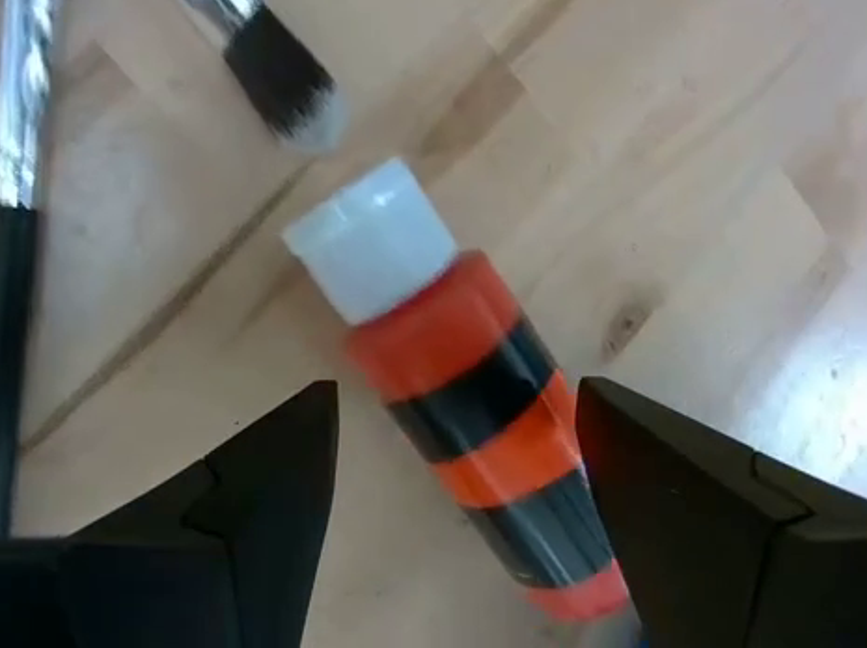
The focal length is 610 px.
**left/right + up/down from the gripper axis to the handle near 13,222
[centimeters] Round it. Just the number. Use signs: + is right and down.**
[-8, -3]

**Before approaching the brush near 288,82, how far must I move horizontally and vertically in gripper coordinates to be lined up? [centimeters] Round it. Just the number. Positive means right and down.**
[-3, -6]

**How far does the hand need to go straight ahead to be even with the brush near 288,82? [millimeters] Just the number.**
26

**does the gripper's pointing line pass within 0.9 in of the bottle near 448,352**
yes

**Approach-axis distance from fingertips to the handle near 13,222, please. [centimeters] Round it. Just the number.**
1

